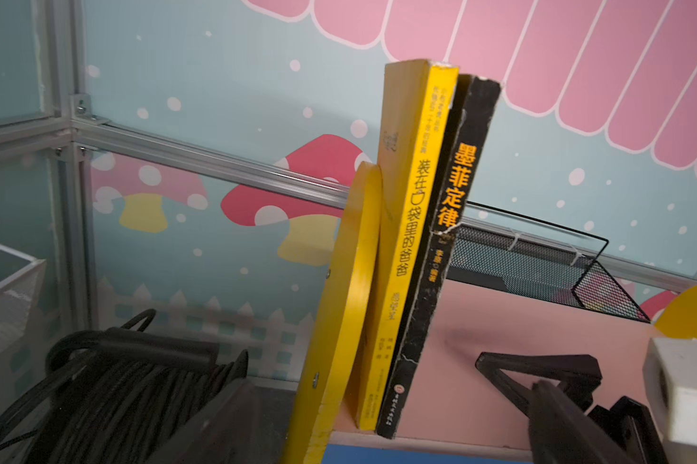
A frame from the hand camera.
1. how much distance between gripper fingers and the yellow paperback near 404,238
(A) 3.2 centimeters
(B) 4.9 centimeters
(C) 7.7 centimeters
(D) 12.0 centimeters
C
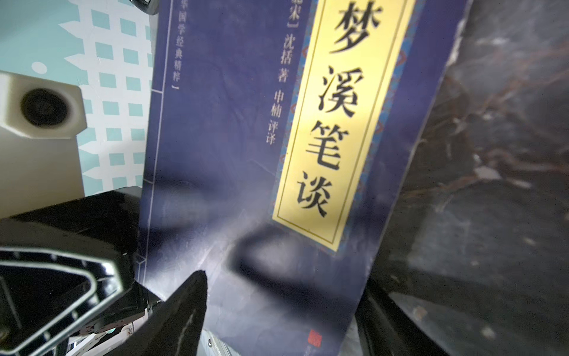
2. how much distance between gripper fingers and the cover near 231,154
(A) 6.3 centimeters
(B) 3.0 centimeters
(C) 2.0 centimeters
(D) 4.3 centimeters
A
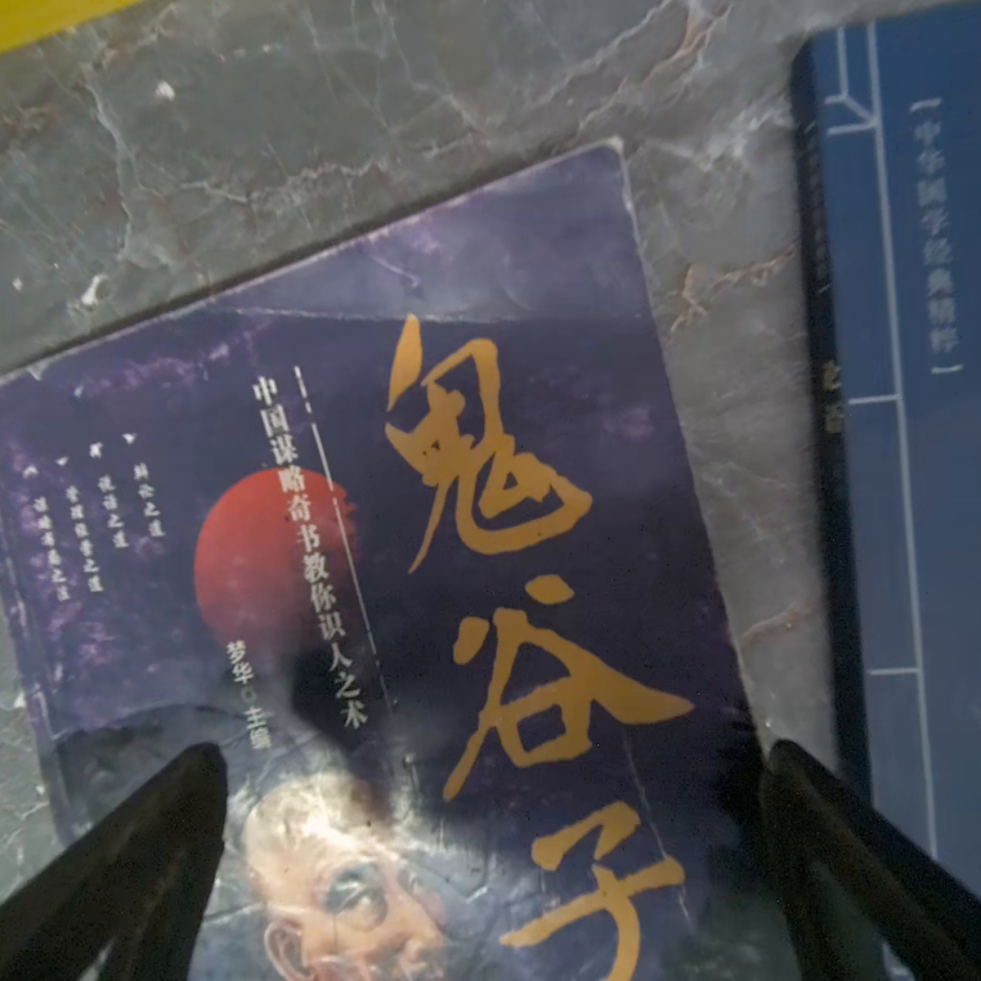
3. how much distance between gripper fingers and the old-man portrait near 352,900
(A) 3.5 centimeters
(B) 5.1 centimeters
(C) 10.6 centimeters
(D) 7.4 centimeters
B
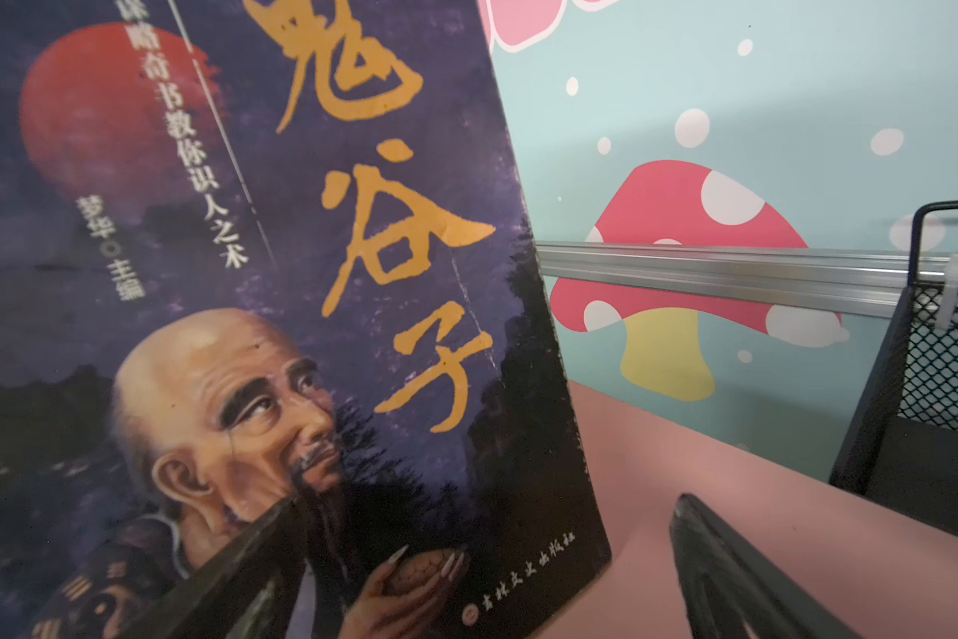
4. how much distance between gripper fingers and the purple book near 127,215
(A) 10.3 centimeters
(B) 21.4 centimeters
A
